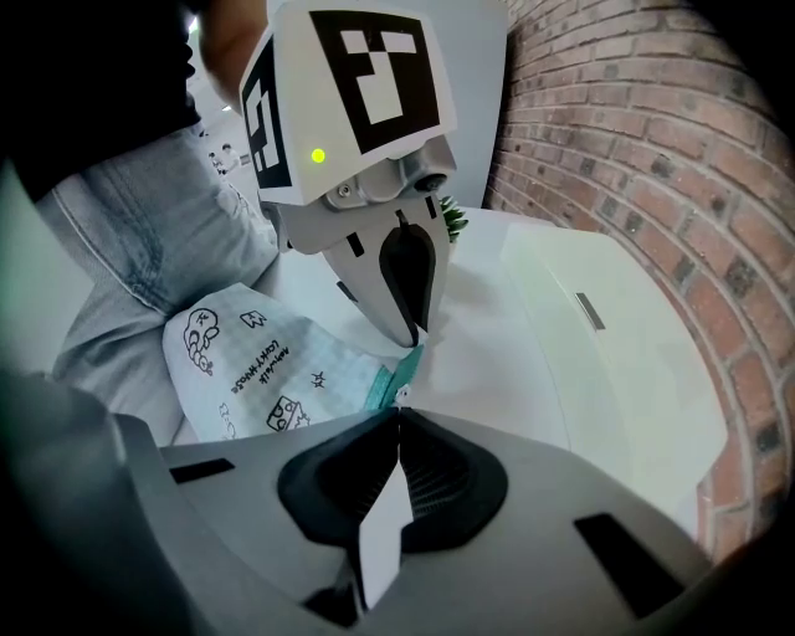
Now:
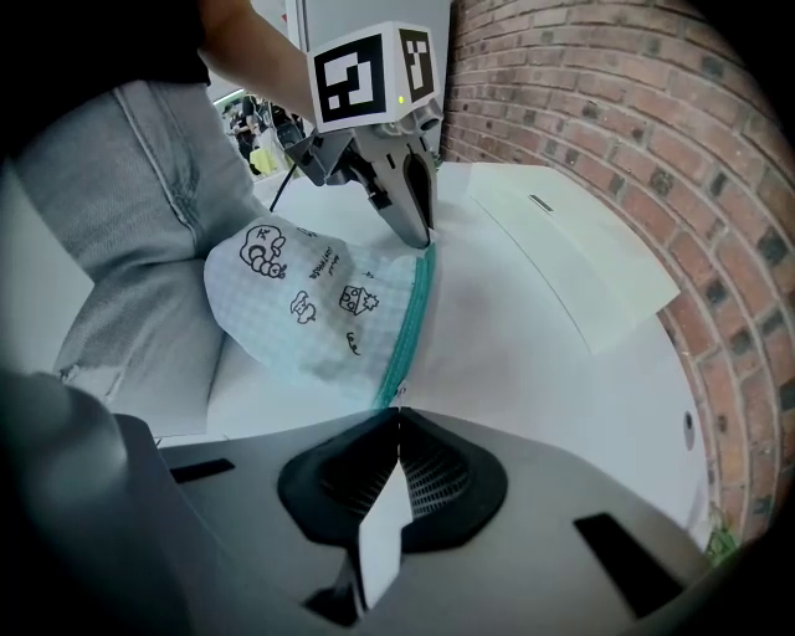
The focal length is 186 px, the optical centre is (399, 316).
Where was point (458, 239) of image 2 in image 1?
[463, 332]
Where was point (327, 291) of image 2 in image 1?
[252, 407]
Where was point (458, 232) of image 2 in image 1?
[466, 321]
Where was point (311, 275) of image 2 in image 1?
[233, 387]
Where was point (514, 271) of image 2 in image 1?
[524, 399]
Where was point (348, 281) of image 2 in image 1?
[287, 388]
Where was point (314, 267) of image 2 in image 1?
[239, 377]
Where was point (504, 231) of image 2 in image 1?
[531, 324]
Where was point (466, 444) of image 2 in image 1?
on the gripper
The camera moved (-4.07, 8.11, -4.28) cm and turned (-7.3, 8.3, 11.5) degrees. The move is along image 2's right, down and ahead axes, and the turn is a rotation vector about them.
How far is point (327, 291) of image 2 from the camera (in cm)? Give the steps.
In image 1: (252, 407)
Lens distortion: too large to triangulate
Depth ≈ 12.7 cm
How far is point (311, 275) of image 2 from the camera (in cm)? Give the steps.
In image 1: (233, 387)
Lens distortion: too large to triangulate
Depth ≈ 12.2 cm
